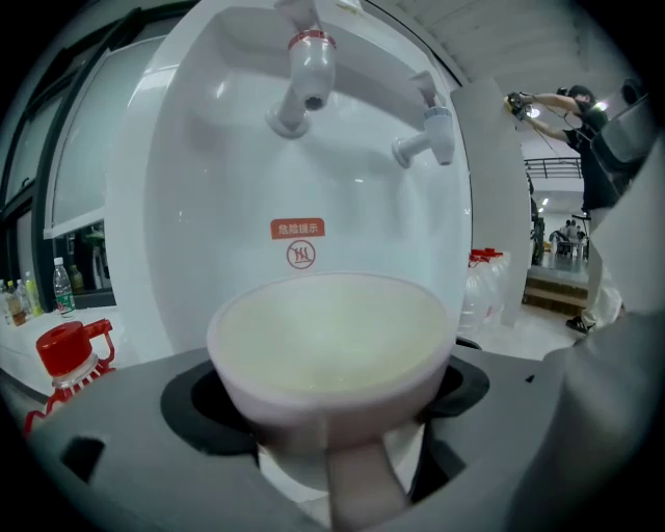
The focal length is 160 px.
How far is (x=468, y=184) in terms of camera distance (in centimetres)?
13.2

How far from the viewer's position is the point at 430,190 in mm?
142

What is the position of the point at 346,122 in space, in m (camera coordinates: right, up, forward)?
(0.010, 0.111, 0.095)

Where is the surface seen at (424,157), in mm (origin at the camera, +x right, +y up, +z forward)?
(95, 114, 131)

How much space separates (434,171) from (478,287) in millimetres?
585

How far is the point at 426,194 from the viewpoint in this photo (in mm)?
142

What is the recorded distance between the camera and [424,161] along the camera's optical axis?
13.3 cm

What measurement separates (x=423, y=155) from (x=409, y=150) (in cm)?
2.6

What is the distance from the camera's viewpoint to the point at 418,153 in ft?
0.398

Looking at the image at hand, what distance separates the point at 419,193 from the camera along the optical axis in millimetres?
139

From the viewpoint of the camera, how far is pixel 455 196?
141 millimetres

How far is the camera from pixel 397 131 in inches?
4.45

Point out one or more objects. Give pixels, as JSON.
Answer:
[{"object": "red-collared tap", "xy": [310, 68]}]
